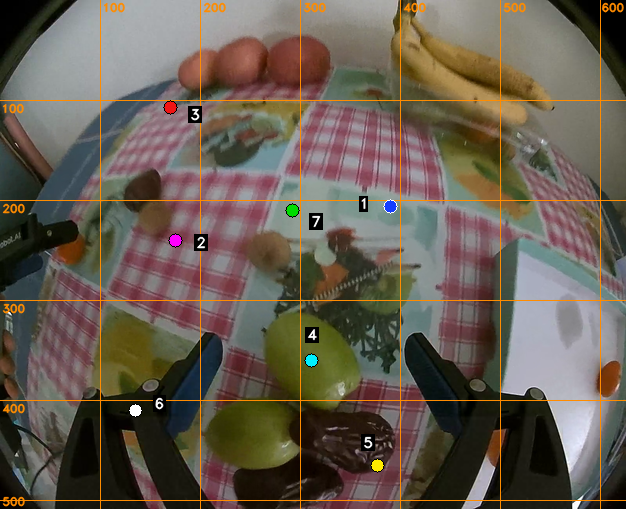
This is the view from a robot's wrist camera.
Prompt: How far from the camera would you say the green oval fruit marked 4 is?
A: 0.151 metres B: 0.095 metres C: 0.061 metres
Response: B

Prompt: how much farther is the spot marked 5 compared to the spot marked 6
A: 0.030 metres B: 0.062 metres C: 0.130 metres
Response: A

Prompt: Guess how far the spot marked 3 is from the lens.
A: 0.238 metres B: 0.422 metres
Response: A

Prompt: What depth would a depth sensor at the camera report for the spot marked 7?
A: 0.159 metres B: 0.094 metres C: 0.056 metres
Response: A

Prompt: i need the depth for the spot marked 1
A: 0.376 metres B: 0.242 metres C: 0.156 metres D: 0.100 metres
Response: C

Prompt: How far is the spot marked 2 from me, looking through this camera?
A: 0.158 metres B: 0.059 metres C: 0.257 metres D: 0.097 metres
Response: A

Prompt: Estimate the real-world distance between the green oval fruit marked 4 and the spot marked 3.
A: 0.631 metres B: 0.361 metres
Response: B

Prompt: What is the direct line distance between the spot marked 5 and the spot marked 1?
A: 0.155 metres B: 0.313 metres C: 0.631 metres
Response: A

